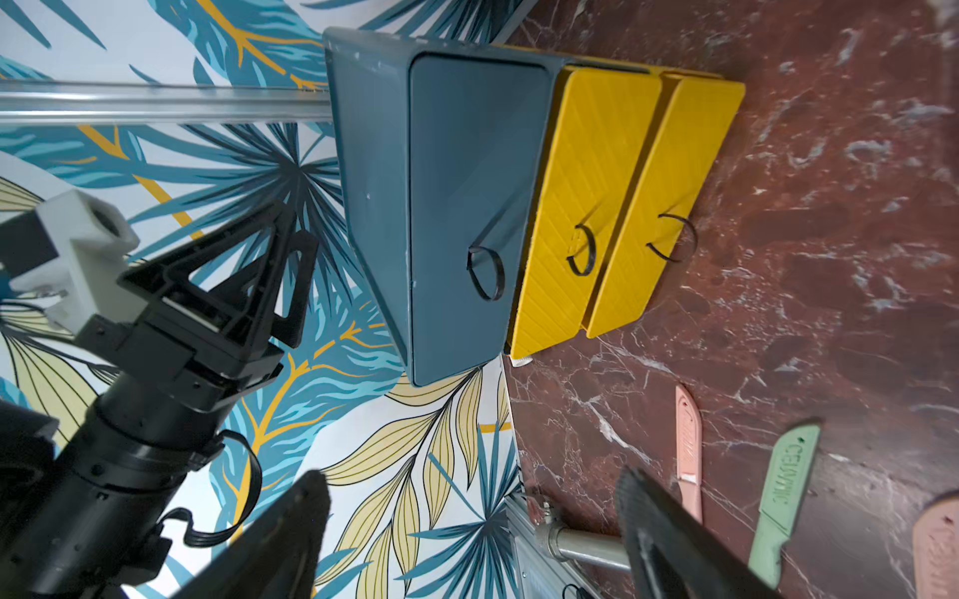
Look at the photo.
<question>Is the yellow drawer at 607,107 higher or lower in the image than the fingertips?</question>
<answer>The yellow drawer at 607,107 is higher in the image.</answer>
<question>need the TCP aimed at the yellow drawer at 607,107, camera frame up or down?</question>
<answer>Shift up, then it points at the yellow drawer at 607,107.</answer>
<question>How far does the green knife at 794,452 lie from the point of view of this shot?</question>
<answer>Depth: 23.0 centimetres.</answer>
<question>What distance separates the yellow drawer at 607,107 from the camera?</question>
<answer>Roughly 18.2 centimetres from the viewpoint.</answer>
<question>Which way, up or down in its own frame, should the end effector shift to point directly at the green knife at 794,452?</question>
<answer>For pointing at the green knife at 794,452, the required vertical shift in the end effector's frame is down.</answer>
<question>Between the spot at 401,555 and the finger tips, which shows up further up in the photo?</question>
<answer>The finger tips are further up in the photo.</answer>
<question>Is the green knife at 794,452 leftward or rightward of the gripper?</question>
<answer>I'd say right.</answer>
